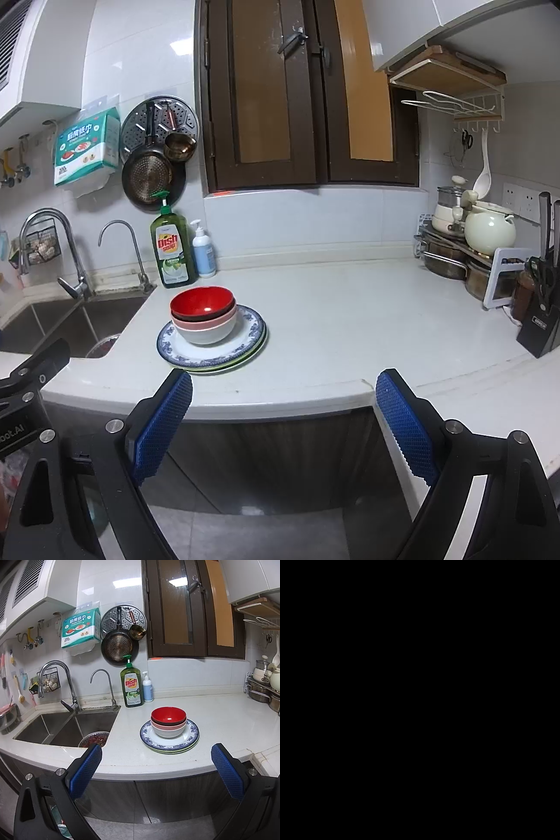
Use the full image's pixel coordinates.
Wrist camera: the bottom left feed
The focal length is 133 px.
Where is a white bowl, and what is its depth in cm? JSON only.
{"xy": [169, 732], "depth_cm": 41.8}
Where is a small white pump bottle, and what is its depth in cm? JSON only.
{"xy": [147, 688], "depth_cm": 75.3}
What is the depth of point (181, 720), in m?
0.412
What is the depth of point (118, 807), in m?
0.465
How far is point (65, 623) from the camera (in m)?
0.525
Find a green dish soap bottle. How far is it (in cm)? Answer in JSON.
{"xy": [131, 687], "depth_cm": 69.4}
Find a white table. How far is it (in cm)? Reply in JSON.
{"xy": [233, 719], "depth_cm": 54.7}
